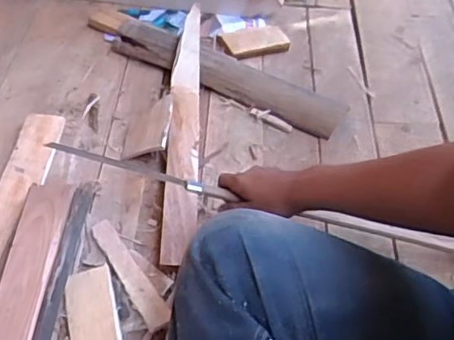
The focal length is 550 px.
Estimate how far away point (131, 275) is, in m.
0.711
